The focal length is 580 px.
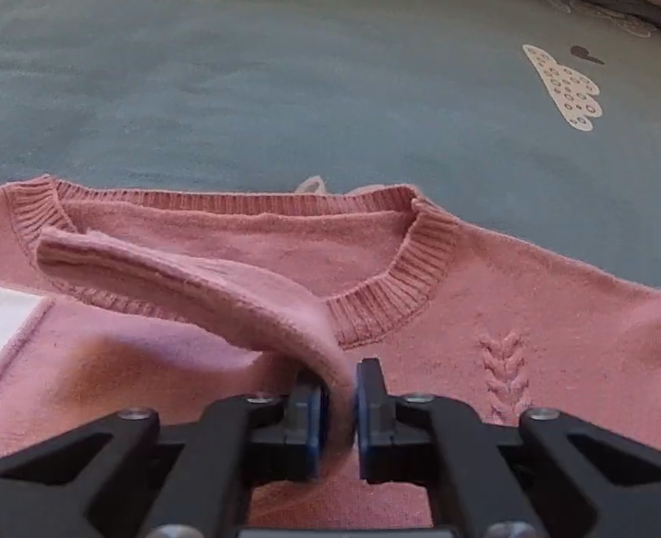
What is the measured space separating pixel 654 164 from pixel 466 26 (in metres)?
0.22

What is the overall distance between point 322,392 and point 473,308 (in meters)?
0.16

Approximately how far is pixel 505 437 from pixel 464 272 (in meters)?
0.19

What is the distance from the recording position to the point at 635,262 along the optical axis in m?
0.32

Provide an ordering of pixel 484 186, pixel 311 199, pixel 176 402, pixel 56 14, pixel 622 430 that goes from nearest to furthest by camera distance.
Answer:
pixel 176 402 < pixel 622 430 < pixel 311 199 < pixel 484 186 < pixel 56 14

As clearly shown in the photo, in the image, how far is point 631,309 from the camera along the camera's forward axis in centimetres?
28.3

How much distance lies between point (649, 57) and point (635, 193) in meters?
0.34

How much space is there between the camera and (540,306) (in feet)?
0.90

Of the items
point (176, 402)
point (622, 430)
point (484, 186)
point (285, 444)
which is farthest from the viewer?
point (484, 186)

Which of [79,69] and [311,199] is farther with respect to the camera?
[79,69]

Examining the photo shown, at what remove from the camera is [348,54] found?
0.42 m

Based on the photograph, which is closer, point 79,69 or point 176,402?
point 176,402

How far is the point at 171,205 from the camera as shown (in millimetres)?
274

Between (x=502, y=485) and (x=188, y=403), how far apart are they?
0.15 metres

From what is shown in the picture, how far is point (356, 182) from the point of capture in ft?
1.04

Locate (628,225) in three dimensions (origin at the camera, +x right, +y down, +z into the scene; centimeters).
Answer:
(19.9, -2.7, 34.7)

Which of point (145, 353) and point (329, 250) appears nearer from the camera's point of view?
point (145, 353)

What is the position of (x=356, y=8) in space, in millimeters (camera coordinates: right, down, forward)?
(23, -234, 481)

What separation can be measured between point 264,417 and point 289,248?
16.9 cm

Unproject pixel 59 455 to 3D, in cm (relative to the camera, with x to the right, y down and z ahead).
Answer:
(-4.2, 2.9, 7.9)

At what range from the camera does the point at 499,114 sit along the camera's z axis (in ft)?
1.32

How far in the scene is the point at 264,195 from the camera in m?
0.29

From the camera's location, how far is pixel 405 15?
19.34 inches
